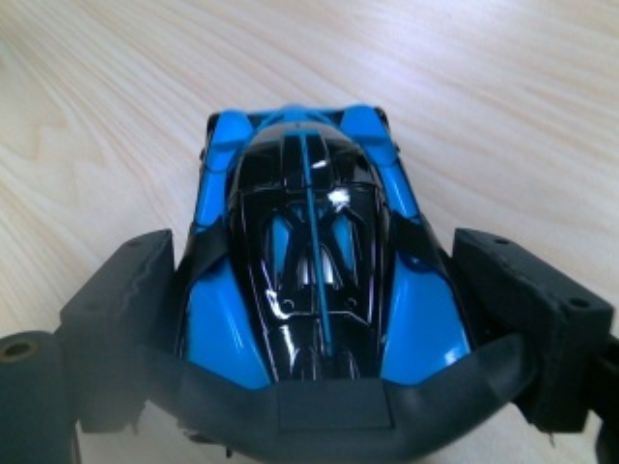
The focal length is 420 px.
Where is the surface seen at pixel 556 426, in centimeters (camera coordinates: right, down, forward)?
(4.1, 3.2, 7.3)

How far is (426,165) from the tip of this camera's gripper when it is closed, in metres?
0.09

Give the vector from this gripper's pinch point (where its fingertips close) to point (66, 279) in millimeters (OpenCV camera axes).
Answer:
(-93, 12, 42)

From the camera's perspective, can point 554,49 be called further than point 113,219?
Yes

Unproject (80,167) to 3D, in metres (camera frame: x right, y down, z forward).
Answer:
(-0.106, -0.030, 0.185)

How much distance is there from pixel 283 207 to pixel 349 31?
6.97 inches

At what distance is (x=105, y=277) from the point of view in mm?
72

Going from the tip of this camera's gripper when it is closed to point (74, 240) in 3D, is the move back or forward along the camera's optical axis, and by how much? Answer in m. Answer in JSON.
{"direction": "forward", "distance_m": 0.051}

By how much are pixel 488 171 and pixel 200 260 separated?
0.13m

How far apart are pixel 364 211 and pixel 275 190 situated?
20 mm

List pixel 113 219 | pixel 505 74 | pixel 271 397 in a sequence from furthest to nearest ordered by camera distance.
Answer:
pixel 505 74, pixel 113 219, pixel 271 397

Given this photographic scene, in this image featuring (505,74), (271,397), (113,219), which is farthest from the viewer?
(505,74)

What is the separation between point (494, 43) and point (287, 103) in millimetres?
111

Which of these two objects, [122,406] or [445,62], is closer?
[122,406]

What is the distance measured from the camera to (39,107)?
20.9 cm

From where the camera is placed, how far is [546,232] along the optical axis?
16.0 cm

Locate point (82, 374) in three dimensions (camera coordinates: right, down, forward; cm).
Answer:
(-3.5, 2.2, 6.2)

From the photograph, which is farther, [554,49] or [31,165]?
[554,49]

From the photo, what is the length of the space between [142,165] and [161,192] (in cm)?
2.0

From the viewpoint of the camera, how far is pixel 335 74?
213mm

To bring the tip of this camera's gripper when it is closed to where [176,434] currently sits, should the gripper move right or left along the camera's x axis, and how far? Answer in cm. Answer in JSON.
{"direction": "left", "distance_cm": 4.0}

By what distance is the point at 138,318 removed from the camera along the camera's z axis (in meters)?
0.07

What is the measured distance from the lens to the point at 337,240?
0.291 feet

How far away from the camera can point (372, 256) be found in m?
0.09

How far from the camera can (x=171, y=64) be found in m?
0.22

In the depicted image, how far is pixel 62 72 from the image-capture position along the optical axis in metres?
0.22

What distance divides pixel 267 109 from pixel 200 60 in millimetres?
57
